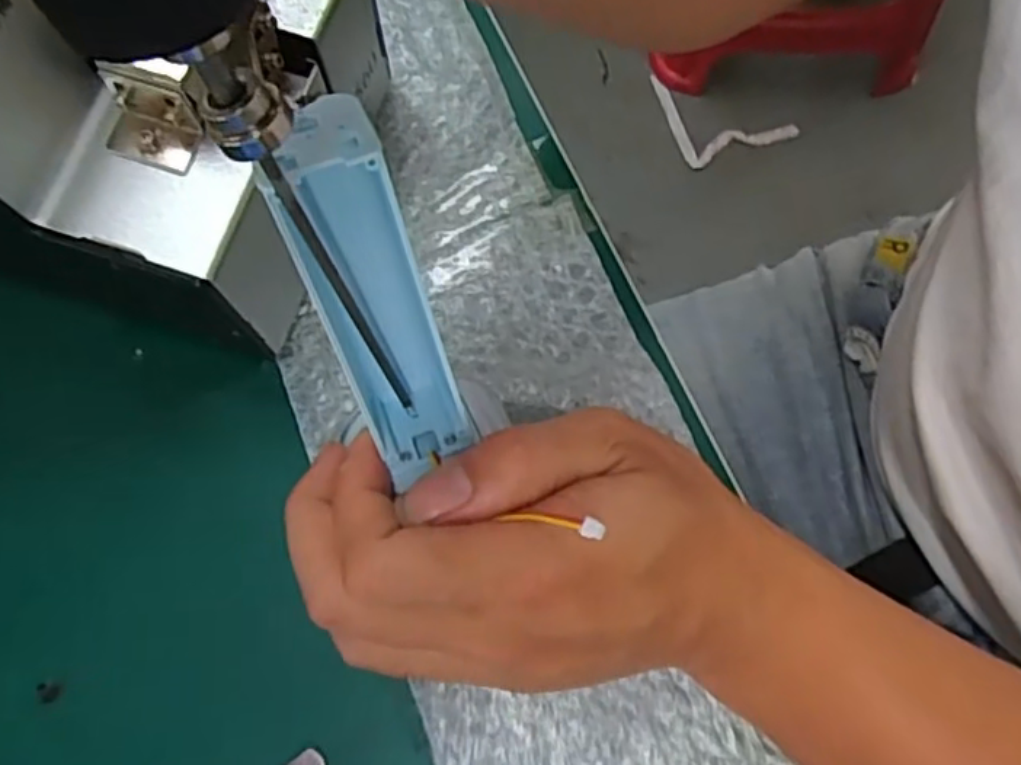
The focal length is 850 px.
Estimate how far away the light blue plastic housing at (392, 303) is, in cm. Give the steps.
Endpoints: (298, 110), (454, 454)
True size ≈ 9.4 cm
Size in pixels = √((454 - 298)² + (454 - 110)²) = 378 px
Distance from the camera = focal length × true size / size in pixels = 850 × 9.4 / 378 = 21.1 cm
